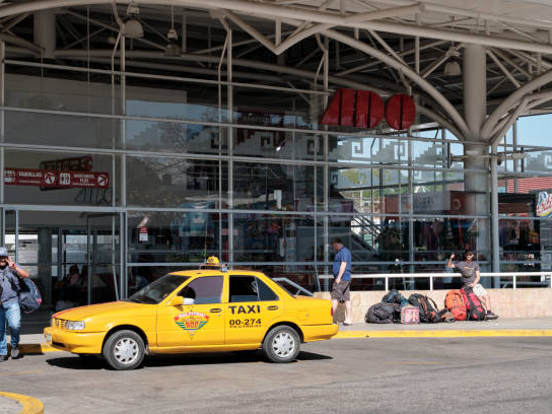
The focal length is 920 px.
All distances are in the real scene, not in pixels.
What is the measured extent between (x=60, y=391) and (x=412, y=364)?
5.36 meters

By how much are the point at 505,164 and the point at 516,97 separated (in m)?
2.12

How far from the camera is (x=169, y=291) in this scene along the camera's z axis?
13749mm

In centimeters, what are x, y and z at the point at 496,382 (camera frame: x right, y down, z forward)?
(280, 222, 1176)

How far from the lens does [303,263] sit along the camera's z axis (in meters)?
23.7

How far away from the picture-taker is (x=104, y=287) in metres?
21.6

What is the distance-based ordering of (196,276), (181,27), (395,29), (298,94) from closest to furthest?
(196,276) < (395,29) < (298,94) < (181,27)

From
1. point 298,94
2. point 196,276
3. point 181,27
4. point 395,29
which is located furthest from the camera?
point 181,27

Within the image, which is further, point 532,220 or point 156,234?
point 532,220

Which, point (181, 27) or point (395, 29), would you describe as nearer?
point (395, 29)

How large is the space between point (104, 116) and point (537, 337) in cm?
1080

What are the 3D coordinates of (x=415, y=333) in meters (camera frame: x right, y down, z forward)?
(2.87, 2.60, 19.06)

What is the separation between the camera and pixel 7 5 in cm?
1939

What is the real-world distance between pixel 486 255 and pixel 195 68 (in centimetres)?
1013

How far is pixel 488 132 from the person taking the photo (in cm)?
2763

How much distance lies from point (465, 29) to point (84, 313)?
53.6ft

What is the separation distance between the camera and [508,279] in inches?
1134

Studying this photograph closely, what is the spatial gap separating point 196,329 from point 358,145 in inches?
510

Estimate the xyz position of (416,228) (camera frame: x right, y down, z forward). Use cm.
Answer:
(396, 61, 2609)

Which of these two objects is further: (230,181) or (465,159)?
(465,159)

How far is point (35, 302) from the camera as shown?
48.5 ft

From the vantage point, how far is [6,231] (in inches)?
775

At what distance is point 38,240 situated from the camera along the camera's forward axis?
25476 mm
